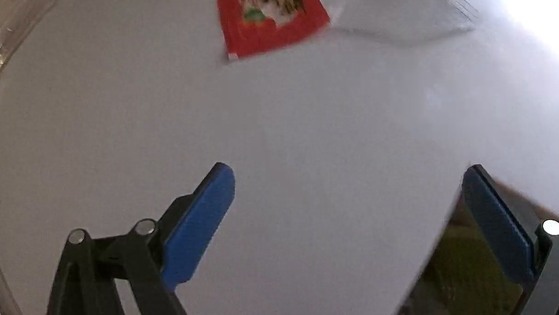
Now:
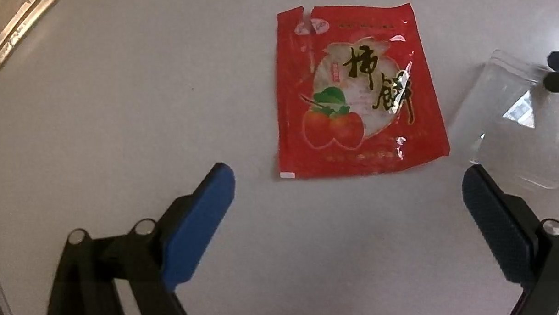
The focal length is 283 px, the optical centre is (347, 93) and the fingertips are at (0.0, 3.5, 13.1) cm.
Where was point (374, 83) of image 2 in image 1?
[279, 2]
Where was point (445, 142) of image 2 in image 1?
[328, 20]
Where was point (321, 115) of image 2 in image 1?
[249, 23]
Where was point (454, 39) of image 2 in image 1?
out of view
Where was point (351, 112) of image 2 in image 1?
[267, 18]
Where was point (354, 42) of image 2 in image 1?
out of view
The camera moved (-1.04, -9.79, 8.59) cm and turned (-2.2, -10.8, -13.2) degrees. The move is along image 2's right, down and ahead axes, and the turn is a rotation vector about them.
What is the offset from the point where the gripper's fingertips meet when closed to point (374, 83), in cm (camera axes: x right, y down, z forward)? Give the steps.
Match in image 1: (279, 2)
Lens distortion: too large to triangulate
Estimated depth ≈ 17.2 cm
Right of the camera = (x - centre x) · depth / focal length = (374 - 347) · 17.2 / 283 = 1.6 cm
Down from the camera = (y - centre y) · depth / focal length = (83 - 93) · 17.2 / 283 = -0.6 cm
Offset = (right, down, depth) - fingertips = (1.6, -0.6, 17.2) - (0.0, 3.5, 13.1) = (1.6, -4.1, 4.1) cm
Would the fingertips close on that exact spot? no
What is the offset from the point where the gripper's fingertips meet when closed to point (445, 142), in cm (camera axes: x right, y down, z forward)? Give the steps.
Match in image 1: (328, 20)
Lens distortion: small
With the camera's turn undone = (328, 20) rotated by (2.2, 10.8, 13.2) degrees = (400, 11)
Disparity in y = 11 - 142 = -131 px
Pixels from centre = 11 - 93 = -82 px
Depth = (focal length · move down - pixels from centre · move ahead) / disparity = (283 · (-9.79) - (-82) · 8.59) / (-131) = (-2770.57 - (-704.38)) / (-131) = -2066.19 / (-131) = 15.8 cm
Right of the camera ≈ 5.8 cm
Down from the camera ≈ 2.9 cm
Offset = (right, down, depth) - fingertips = (5.8, 2.9, 15.8) - (0.0, 3.5, 13.1) = (5.8, -0.6, 2.7) cm
Would the fingertips close on that exact spot? no
